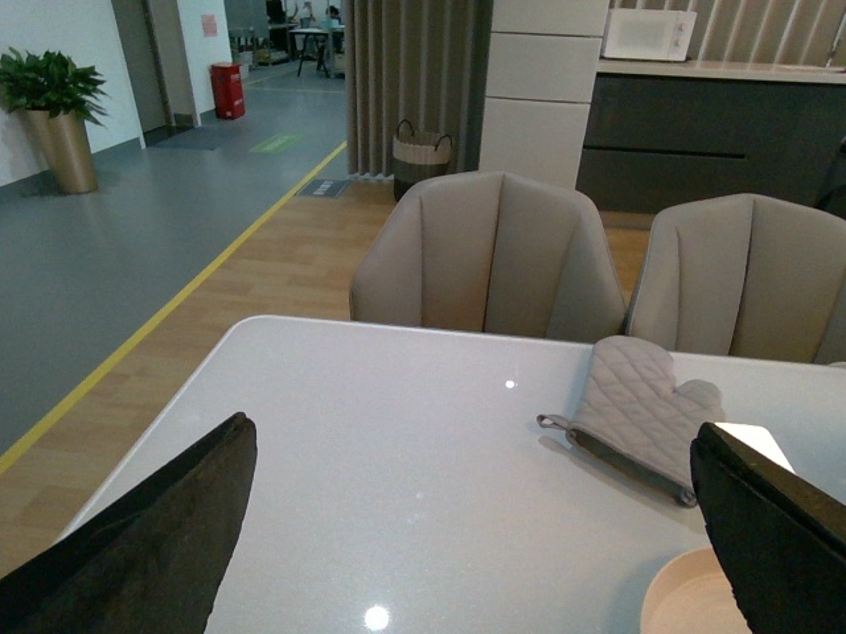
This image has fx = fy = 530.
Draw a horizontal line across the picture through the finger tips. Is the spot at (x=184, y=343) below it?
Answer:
no
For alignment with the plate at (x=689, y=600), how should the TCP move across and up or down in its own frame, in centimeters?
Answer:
right 21.0 cm, down 34.0 cm
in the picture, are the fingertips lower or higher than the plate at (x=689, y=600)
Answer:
higher
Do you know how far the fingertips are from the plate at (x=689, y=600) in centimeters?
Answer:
~43.7 cm
